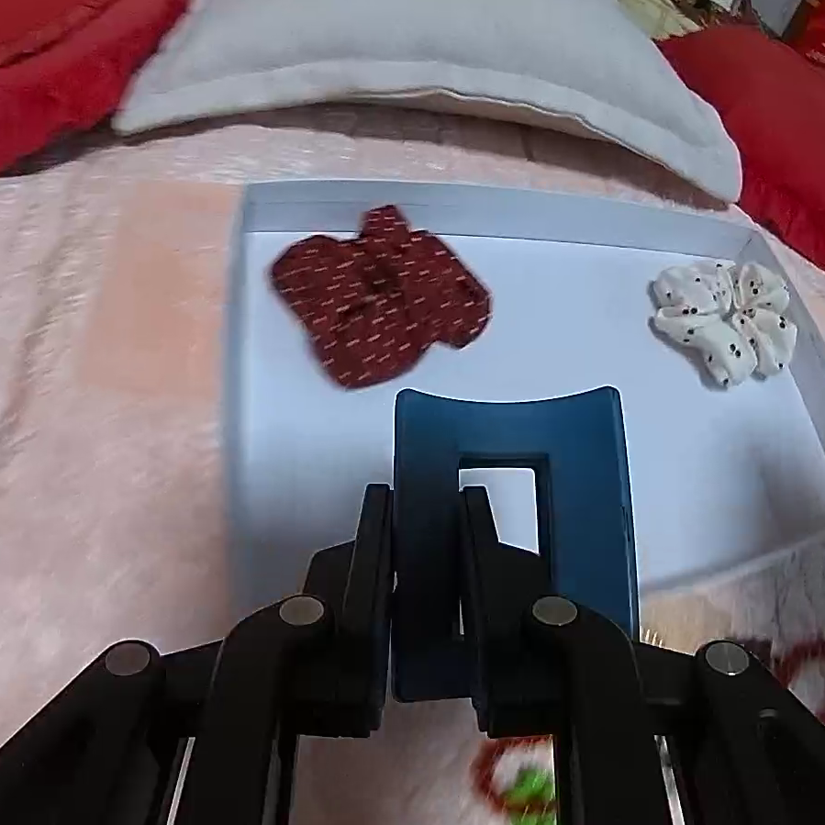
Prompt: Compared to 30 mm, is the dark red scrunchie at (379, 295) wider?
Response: yes

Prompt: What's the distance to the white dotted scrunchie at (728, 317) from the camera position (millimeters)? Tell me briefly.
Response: Depth: 282 mm.

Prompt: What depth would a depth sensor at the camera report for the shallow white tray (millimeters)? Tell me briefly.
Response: 294 mm, roughly.

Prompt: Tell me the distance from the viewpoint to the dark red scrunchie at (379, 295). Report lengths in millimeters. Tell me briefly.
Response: Roughly 236 mm from the viewpoint.

